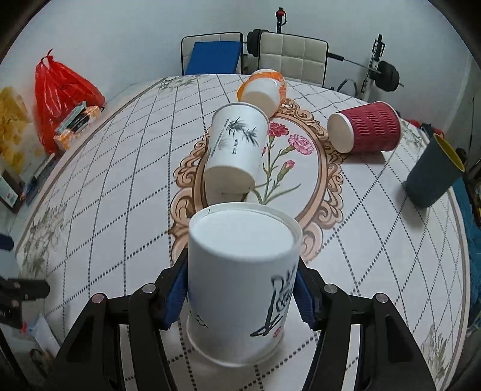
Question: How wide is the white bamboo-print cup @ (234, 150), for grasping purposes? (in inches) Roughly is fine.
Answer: 2 in

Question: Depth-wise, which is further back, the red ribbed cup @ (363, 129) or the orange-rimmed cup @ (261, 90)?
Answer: the orange-rimmed cup

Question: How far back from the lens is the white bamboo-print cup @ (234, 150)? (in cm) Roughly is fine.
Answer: 17 cm

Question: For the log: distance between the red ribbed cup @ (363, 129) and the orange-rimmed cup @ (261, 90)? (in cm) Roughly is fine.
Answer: 16 cm

